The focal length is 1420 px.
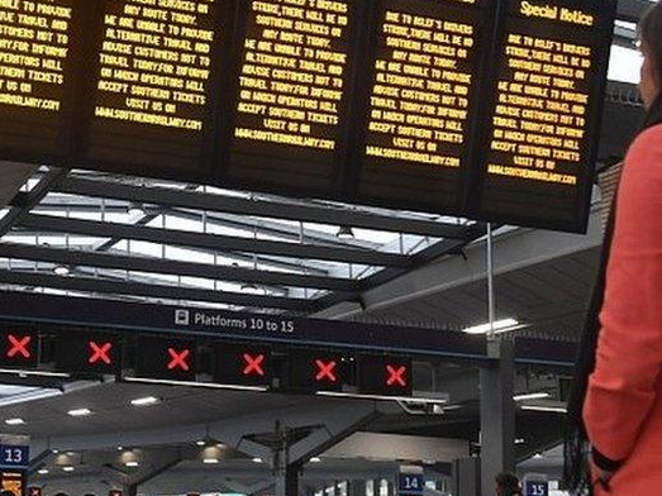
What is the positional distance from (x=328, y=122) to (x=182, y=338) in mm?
8839

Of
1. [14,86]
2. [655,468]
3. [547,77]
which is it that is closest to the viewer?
[655,468]

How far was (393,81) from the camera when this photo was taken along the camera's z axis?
337 inches

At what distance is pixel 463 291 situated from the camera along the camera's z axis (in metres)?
26.5

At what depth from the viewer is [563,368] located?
18656 mm

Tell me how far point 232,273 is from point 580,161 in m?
18.2

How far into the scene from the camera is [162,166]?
7945mm

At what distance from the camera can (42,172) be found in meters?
19.5

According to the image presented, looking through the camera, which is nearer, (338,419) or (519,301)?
(519,301)

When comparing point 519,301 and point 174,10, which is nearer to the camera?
point 174,10

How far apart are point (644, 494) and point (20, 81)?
5967 millimetres

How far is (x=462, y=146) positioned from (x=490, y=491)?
992 centimetres

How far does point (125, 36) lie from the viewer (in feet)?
25.8

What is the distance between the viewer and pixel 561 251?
2297 cm

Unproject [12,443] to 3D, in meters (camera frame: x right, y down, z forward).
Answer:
(-4.94, 3.03, 21.74)

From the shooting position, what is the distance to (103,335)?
16.6 metres

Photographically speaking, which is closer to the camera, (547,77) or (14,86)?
(14,86)

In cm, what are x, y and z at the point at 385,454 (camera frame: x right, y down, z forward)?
(146, 560, 3866)

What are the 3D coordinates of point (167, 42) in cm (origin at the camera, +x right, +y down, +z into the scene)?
(-92, -117, 799)

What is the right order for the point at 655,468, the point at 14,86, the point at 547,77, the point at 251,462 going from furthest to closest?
the point at 251,462
the point at 547,77
the point at 14,86
the point at 655,468

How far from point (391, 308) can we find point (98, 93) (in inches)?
822

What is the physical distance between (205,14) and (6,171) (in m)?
6.70

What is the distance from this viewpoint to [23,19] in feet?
25.1
